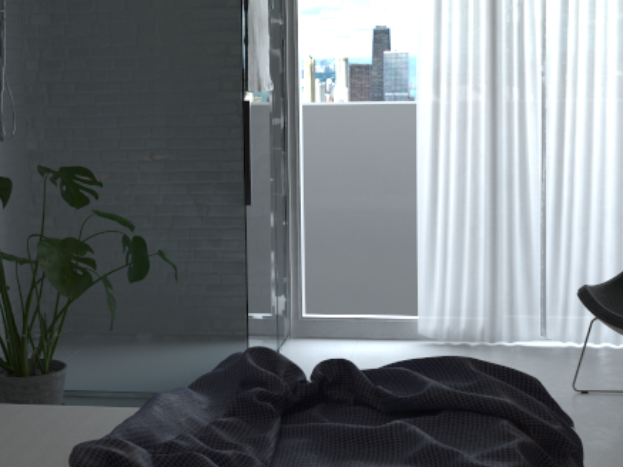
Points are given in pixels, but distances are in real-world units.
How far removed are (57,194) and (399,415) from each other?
8.46 ft

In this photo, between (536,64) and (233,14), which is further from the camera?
(536,64)

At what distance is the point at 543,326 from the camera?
20.7 ft

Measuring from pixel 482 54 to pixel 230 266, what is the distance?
5.88ft

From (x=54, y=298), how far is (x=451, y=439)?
9.26 feet

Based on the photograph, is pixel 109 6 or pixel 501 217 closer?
pixel 109 6

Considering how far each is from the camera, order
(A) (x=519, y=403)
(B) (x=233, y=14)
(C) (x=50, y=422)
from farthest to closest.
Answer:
1. (B) (x=233, y=14)
2. (C) (x=50, y=422)
3. (A) (x=519, y=403)

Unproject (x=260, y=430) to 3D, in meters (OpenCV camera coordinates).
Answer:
(-0.13, 0.49, 3.13)

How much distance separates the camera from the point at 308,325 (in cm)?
652

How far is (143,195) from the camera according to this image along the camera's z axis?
5298mm

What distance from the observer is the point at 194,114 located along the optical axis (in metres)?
5.22

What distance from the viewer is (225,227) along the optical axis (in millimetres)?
5273

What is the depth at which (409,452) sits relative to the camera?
9.50 ft

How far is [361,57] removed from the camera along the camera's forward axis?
6347 millimetres

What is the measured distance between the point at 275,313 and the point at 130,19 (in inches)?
66.2

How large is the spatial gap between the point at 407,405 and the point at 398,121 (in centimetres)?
339

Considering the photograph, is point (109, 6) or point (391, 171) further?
point (391, 171)

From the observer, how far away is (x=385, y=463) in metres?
2.88

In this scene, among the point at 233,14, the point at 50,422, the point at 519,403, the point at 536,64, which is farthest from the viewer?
the point at 536,64

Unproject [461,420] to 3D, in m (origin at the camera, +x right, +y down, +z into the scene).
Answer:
(0.36, 0.45, 3.05)

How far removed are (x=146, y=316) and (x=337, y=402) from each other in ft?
7.18

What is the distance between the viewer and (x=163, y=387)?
541 cm

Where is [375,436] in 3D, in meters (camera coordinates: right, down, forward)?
(0.15, 0.47, 2.97)
